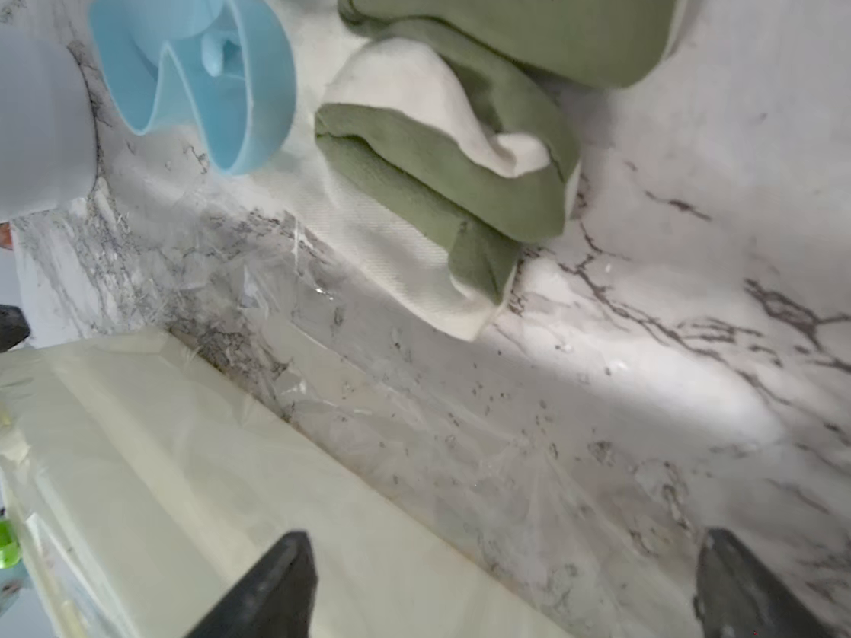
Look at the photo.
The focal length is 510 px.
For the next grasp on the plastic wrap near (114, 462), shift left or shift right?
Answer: left
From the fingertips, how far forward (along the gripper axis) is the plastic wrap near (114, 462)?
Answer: approximately 72 mm
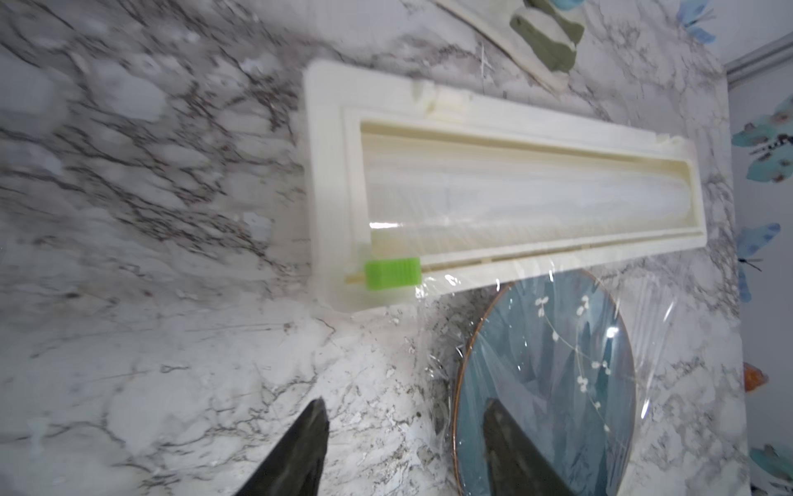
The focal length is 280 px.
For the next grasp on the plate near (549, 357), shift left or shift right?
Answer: right
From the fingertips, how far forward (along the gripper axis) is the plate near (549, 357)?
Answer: approximately 115 mm
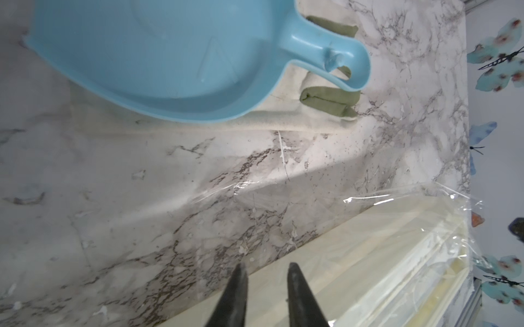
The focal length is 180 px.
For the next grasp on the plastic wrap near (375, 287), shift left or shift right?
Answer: right
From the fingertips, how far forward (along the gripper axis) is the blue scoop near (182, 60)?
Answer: approximately 74 mm
